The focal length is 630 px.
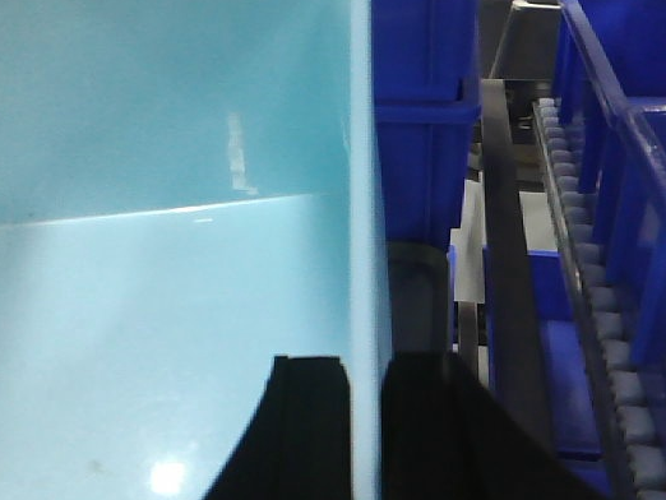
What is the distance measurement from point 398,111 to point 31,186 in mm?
369

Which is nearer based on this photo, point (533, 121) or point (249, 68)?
point (249, 68)

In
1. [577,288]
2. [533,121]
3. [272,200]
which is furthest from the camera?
[533,121]

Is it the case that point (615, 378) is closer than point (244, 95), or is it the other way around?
point (244, 95)

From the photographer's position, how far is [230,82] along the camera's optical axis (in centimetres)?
22.7

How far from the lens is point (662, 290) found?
448 mm

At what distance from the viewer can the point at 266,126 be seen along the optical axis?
0.772ft

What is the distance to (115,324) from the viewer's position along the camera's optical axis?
23.6cm

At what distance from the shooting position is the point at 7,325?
9.34 inches

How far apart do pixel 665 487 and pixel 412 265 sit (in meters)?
0.281

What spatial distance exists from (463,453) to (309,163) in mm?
173

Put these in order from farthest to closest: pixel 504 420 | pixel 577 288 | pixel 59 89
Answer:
1. pixel 577 288
2. pixel 59 89
3. pixel 504 420

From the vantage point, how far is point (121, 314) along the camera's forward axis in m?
0.235

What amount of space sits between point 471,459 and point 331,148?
0.179 m

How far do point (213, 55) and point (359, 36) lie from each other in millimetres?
56

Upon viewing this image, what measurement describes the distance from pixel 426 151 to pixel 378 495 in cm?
51.2

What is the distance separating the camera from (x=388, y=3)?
1.653 ft

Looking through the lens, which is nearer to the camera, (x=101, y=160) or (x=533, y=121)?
(x=101, y=160)

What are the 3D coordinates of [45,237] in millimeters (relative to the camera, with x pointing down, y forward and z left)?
(-5, 245, 108)

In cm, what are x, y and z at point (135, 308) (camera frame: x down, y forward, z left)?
(2.1, 23.5, 7.2)

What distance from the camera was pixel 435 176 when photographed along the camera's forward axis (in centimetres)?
59.1

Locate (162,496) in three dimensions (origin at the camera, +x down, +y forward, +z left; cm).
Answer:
(8.9, 23.5, 6.1)

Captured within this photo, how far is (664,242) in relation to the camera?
1.403ft
